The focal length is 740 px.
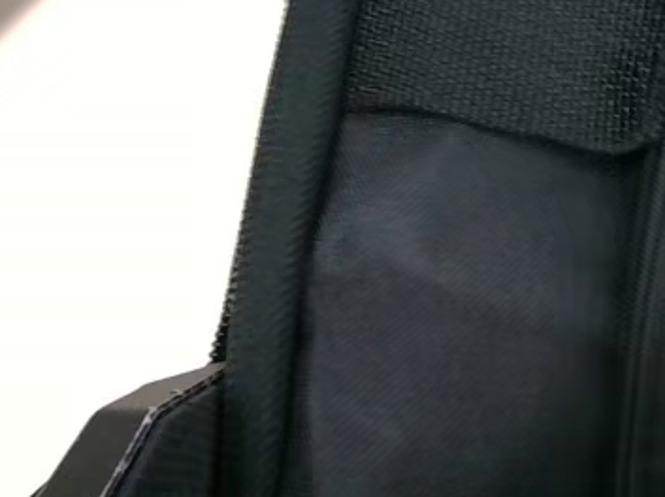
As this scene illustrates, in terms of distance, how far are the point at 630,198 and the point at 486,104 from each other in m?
0.025

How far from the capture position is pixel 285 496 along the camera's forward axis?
9.0cm

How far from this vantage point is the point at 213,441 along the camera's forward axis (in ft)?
0.292

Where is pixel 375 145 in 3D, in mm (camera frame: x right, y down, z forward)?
(6, -14, 107)

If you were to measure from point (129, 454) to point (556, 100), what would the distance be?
0.248 ft

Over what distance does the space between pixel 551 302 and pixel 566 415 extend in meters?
0.015

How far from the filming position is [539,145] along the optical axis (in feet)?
0.350

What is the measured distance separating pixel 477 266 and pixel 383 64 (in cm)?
3.3

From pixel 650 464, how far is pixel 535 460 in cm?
1.5

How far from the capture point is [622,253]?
0.101 metres

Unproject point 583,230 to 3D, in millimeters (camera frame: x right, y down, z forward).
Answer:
(36, -3, 102)

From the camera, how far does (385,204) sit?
0.103 m

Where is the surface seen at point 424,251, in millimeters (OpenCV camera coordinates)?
(13, 0, 100)

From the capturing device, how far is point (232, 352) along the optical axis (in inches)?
3.66

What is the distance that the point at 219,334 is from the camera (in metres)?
0.099

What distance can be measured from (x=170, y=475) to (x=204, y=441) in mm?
10

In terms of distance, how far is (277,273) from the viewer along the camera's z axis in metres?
0.096

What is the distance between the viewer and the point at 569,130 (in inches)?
4.17
